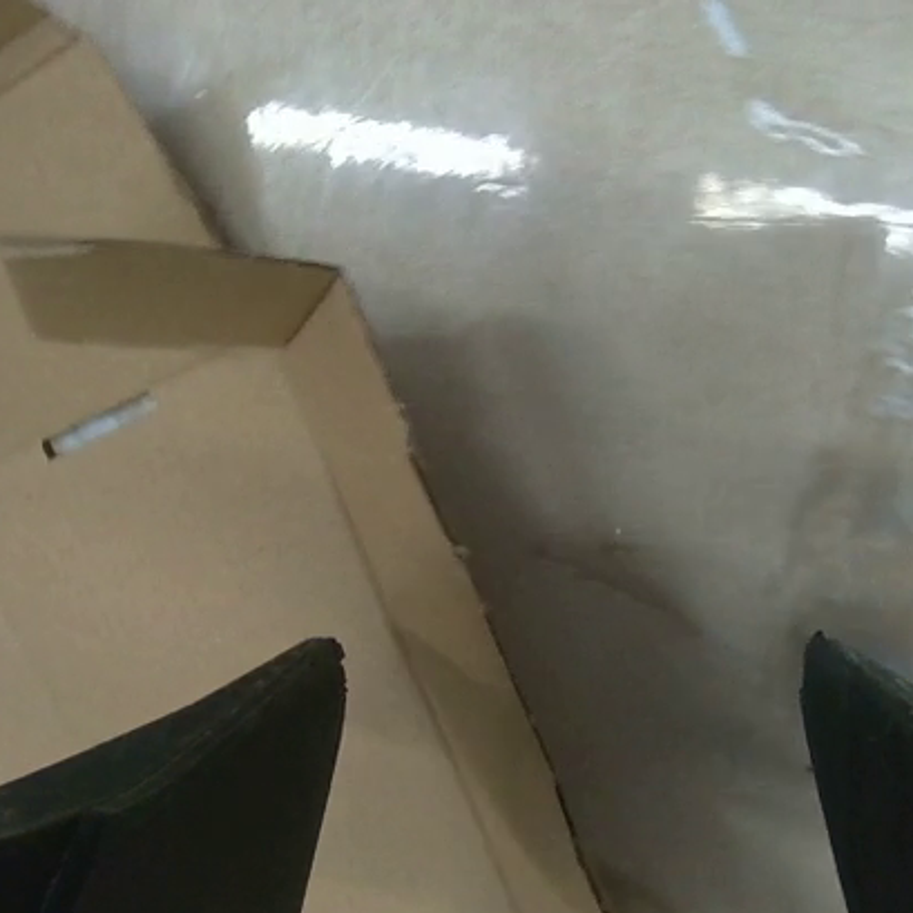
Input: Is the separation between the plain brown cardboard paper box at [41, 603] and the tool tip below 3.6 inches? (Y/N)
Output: N
